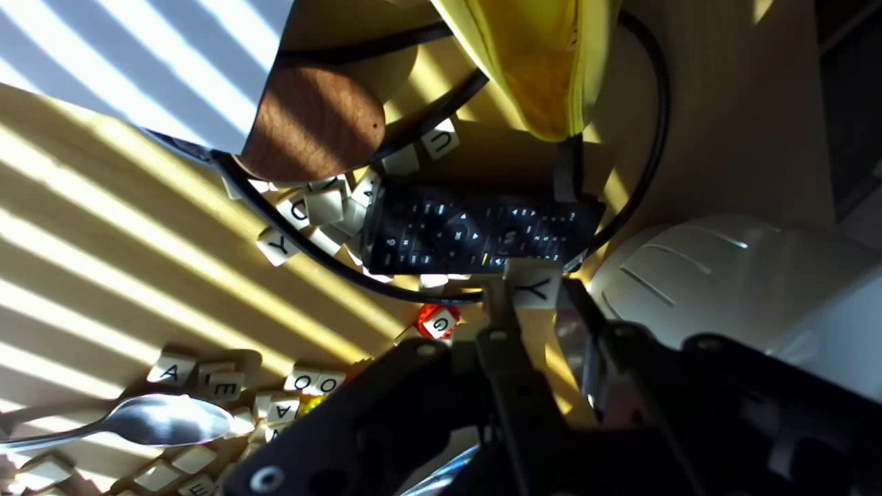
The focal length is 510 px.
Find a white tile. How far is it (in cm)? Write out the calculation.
Position in the image: (194, 459)
Opposite edges: (181, 469), (208, 447)
Apparent size = sqrt((208 - 181)**2 + (469 - 447)**2) = 35 px
True size ~ 2.1 cm
Depth = focal length * true size / apparent size = 510 * 2.1 / 35 = 30.6 cm
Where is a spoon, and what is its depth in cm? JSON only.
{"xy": [160, 421], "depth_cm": 28.3}
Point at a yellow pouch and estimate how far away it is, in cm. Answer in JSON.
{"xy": [534, 42], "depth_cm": 22.9}
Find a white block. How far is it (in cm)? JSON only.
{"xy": [173, 367], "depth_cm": 27.7}
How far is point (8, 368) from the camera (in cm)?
24.4
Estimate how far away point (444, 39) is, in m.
0.255
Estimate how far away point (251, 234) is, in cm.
26.5
